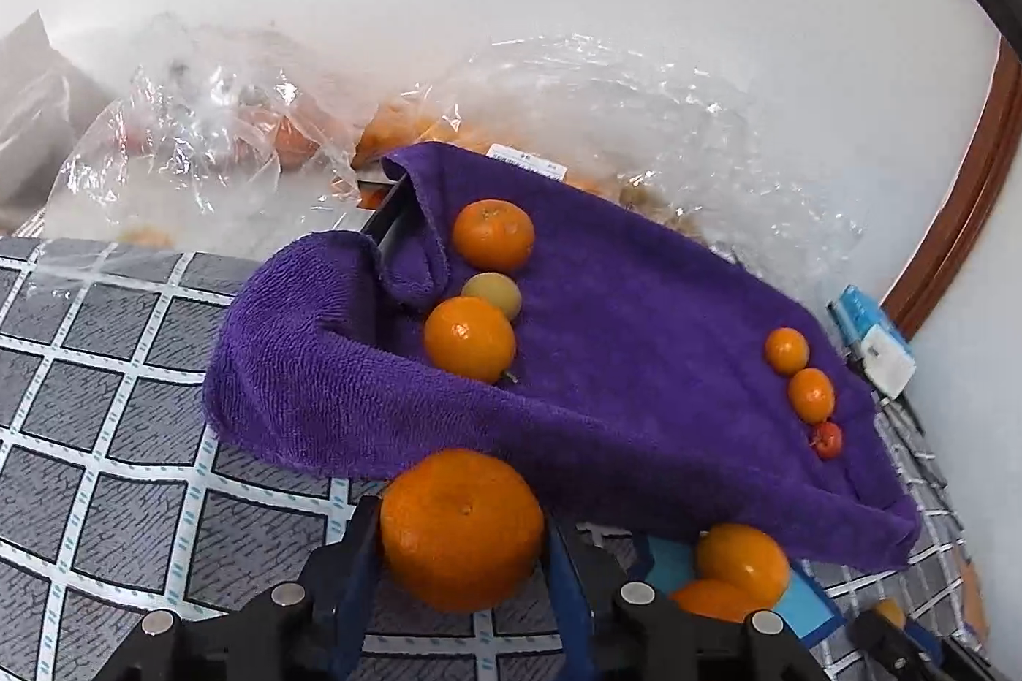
Question: Picture-wise, does getting the large orange near column 462, row 524 to the pale yellowish fruit near column 498, row 290 require moving it down or up?
Answer: up

Question: If the large orange near column 462, row 524 is the reference, is the purple towel near column 645, row 412 closer to the camera or farther away?
Answer: farther

Question: Does moving the large orange near column 462, row 524 to where the pale yellowish fruit near column 498, row 290 is mean moving it farther from the camera or closer to the camera?
Answer: farther

Question: With respect to the picture, does the purple towel near column 645, row 412 head down or up to reach the large orange near column 462, row 524?
Answer: down

